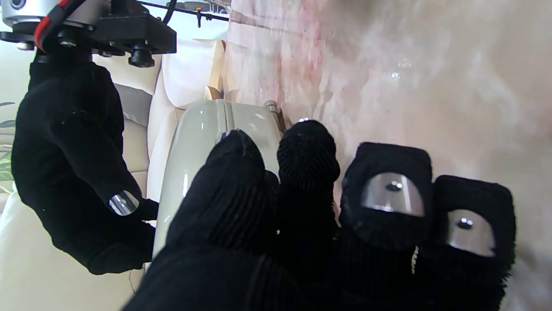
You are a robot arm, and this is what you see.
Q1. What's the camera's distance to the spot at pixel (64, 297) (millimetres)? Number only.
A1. 439

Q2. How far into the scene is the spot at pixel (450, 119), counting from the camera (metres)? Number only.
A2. 0.117

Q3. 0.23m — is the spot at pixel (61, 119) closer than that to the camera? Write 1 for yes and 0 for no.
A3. 1

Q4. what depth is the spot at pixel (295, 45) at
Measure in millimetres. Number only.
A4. 282

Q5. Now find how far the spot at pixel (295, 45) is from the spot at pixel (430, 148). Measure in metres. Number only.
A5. 0.195

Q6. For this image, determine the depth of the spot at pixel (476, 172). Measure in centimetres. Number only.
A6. 10.6

